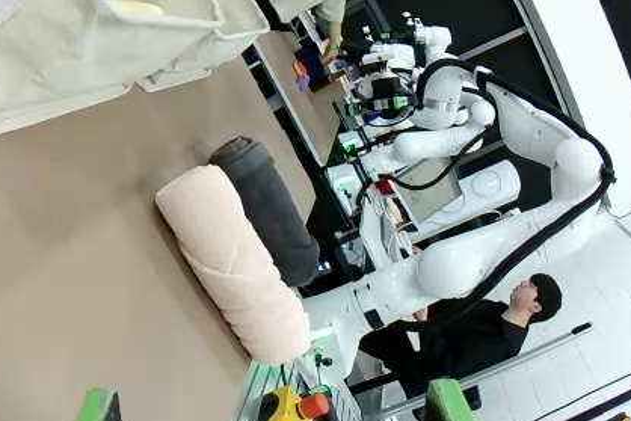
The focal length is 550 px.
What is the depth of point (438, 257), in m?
0.971
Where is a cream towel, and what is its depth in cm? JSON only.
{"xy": [233, 266], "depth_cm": 52.2}
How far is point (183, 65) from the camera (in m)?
0.619
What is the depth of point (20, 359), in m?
0.301
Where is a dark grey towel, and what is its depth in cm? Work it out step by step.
Position in the image: (266, 212)
Edges: (228, 143), (315, 277)
Apparent span = √((315 − 228)² + (277 − 143)²) = 160 px
Physical span ≈ 20.5 cm
Depth = focal length × physical span / apparent span = 550 × 20.5 / 160 = 70.5 cm
